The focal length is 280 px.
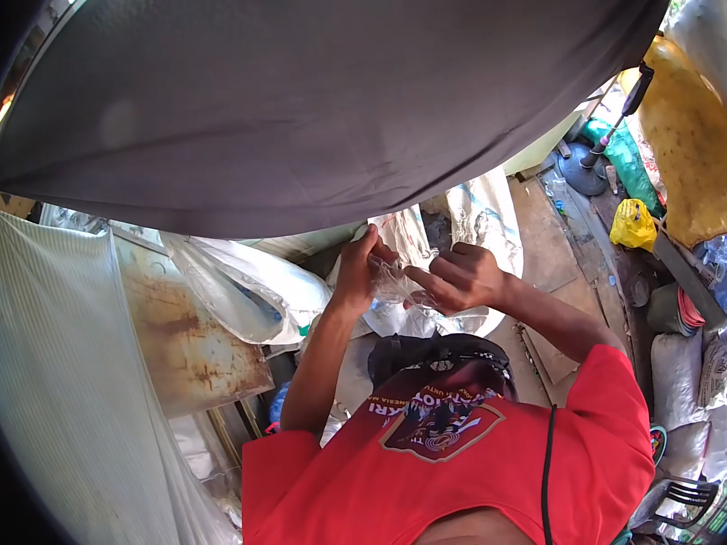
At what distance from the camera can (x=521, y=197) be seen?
137.3cm

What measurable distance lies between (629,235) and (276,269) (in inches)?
76.13

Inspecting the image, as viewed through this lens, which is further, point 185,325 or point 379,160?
point 185,325

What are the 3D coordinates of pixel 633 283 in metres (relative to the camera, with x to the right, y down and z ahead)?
(1.591, 0.104, 1.073)

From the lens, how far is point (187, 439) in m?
0.82

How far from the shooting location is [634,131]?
37.65 inches

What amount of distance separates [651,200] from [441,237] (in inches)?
57.94

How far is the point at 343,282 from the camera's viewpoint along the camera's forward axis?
36.9cm

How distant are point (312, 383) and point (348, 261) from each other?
0.19m

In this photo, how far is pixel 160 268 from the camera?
2.999 feet

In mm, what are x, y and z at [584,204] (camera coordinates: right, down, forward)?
(1371, -413, 1304)

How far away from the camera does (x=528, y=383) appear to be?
1280mm

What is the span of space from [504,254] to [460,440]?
1017 mm

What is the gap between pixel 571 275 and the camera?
124.2 centimetres

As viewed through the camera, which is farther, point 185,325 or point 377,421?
point 185,325

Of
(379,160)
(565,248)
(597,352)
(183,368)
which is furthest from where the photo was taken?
(565,248)

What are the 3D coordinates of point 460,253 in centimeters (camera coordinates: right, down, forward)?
(11.9, -2.3, 32.6)

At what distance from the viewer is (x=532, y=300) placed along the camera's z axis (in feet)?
1.08

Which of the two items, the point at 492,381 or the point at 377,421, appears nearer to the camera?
the point at 377,421

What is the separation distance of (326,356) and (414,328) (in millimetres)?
921

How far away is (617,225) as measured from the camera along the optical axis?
3.754 feet

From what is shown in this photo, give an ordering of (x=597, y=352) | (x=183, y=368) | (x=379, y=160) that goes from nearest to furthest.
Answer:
(x=597, y=352)
(x=379, y=160)
(x=183, y=368)

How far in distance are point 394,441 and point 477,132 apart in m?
0.79
